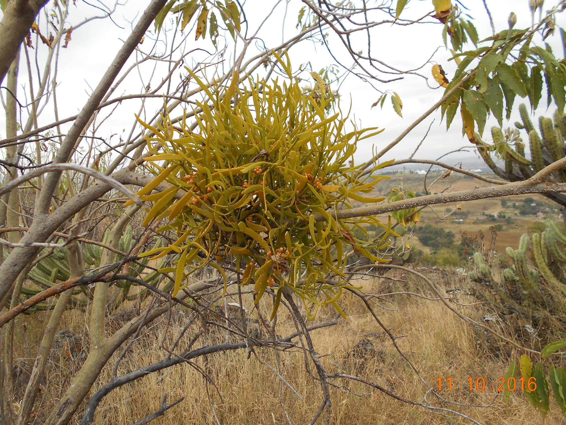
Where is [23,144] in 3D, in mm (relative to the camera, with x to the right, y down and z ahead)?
(-1273, -332, 1587)

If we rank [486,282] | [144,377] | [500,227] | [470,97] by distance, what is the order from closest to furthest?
[470,97], [144,377], [486,282], [500,227]

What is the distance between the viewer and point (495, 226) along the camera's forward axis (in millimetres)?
6023

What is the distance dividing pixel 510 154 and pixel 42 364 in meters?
5.56

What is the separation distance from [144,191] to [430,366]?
3.09 meters

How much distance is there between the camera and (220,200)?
1.99 feet

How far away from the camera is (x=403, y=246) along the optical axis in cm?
150

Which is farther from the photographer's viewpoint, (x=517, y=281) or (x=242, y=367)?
(x=517, y=281)

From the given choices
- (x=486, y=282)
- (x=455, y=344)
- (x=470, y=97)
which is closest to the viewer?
(x=470, y=97)

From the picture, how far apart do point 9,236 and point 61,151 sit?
3.07 ft

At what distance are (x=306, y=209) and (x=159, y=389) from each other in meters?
2.22

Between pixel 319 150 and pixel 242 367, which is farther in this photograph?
pixel 242 367

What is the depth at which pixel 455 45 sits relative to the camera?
1.41 meters

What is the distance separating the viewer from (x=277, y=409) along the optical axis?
84.4 inches

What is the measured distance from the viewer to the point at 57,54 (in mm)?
1630

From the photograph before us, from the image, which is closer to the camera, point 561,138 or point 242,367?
point 242,367

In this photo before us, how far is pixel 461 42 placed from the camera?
1.41m

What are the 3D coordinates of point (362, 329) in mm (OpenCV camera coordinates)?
(954, 1398, 3869)

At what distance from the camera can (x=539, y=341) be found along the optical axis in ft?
10.9

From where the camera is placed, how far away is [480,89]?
2.97 feet

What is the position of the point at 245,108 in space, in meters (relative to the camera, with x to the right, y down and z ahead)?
(-0.07, -0.21, 0.64)

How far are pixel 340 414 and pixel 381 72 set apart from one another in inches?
78.2

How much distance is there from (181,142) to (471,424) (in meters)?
2.53
